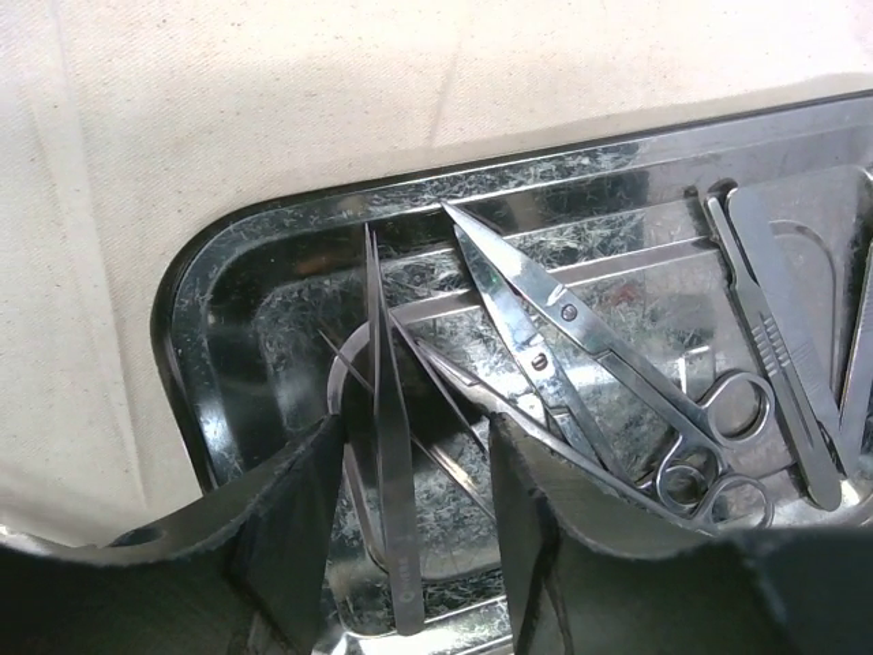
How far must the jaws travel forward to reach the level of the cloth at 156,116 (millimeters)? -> around 38 millimeters
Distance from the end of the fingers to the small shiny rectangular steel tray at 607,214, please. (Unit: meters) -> around 0.080 meters
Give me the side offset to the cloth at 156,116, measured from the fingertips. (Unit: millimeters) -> 59 millimeters to the left
